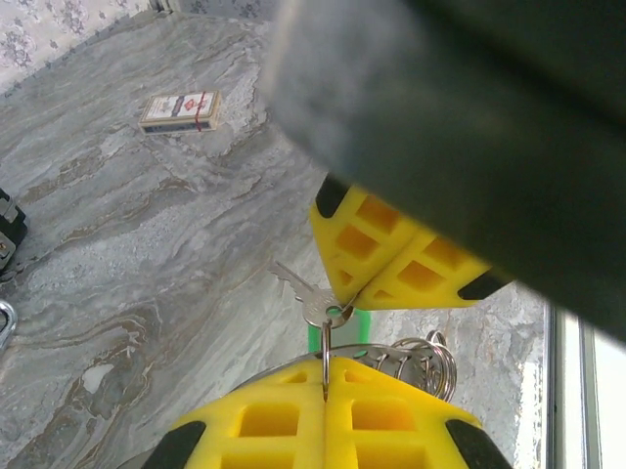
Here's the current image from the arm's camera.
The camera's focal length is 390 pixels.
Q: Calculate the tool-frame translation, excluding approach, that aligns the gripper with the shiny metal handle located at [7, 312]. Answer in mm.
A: 246 mm left and 111 mm down
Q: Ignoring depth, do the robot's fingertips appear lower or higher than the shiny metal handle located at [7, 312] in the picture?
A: lower
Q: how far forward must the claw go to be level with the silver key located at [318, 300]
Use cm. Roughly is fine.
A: 3 cm
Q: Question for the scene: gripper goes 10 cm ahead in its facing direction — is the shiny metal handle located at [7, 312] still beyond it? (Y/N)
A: Y
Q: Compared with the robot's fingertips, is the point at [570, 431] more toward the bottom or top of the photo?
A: bottom
